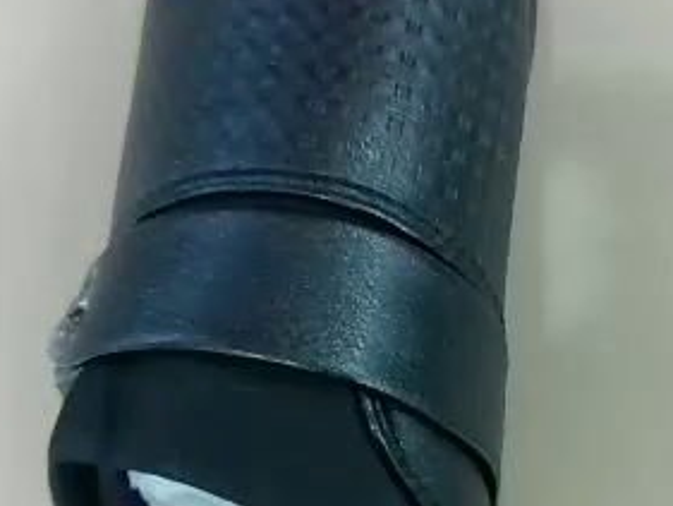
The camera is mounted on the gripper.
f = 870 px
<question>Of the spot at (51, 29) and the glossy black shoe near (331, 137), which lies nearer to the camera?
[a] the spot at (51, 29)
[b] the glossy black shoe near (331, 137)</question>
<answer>b</answer>
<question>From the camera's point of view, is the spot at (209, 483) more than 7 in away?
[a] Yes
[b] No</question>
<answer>b</answer>
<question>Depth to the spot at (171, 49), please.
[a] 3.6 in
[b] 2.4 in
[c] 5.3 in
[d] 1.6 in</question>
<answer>c</answer>
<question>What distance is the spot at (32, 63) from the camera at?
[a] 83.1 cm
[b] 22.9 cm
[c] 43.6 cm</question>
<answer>b</answer>
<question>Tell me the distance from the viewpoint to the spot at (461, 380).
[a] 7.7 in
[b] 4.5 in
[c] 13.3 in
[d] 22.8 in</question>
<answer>b</answer>
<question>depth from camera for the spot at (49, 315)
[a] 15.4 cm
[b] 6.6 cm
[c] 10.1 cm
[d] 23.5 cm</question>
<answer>d</answer>
